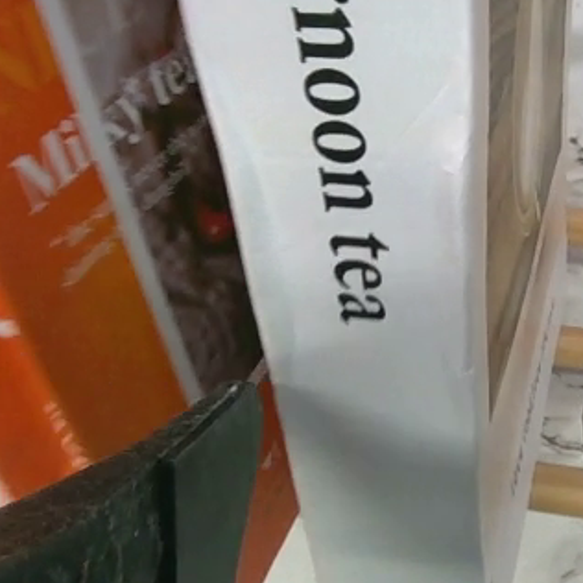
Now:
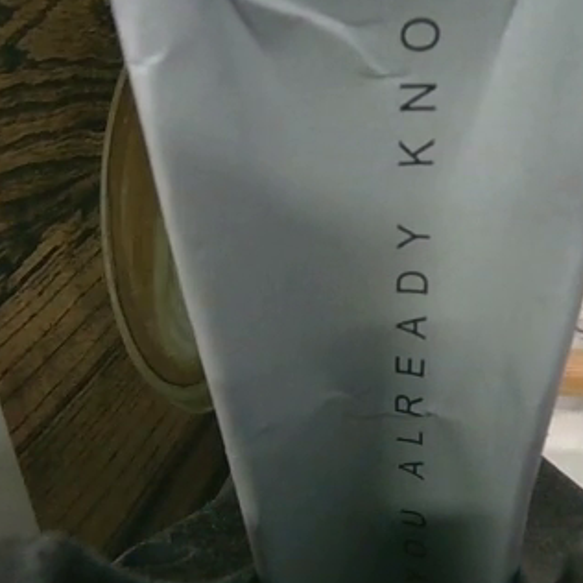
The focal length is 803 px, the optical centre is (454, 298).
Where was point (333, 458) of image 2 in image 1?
moved
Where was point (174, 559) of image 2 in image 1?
on the gripper
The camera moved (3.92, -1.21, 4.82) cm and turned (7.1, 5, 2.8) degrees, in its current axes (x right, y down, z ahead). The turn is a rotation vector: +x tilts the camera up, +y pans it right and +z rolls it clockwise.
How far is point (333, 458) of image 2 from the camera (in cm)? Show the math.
Match in image 1: it moved, so can't triangulate
Depth by eye ≈ 6.5 cm
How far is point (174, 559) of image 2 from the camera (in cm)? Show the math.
Match in image 1: it moves with the camera, so can't triangulate
Depth by eye ≈ 7.0 cm
